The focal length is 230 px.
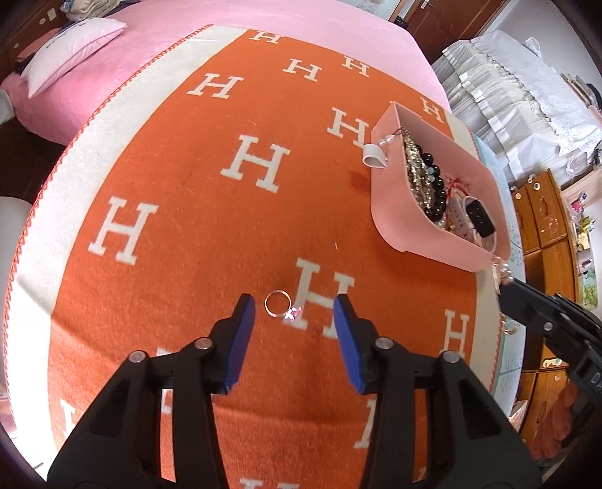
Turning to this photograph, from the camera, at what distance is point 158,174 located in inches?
5.95

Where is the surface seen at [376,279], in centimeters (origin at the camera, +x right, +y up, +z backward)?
(6.2, -3.3, -16.8)

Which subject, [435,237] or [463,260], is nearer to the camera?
[435,237]

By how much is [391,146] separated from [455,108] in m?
1.596

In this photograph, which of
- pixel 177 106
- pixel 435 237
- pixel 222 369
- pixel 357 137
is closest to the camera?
pixel 222 369

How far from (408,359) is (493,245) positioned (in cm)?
21.2

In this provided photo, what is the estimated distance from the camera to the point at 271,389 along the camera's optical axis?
12.3 cm

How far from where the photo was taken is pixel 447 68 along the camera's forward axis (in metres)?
1.277

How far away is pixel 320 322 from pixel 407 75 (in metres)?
0.890

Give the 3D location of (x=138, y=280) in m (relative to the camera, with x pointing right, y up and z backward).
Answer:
(-0.102, -0.028, -0.124)

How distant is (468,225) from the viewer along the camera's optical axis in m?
0.173

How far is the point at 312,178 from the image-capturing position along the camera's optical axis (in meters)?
0.183

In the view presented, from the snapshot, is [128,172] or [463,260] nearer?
[128,172]

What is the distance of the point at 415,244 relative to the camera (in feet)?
0.548

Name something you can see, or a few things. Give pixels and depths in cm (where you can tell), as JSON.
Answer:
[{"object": "orange blanket", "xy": [181, 263], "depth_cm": 13.6}, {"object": "ring", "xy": [277, 304]}]

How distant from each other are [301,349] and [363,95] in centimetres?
29.6

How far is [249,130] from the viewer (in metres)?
0.186

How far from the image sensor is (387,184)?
0.169 meters
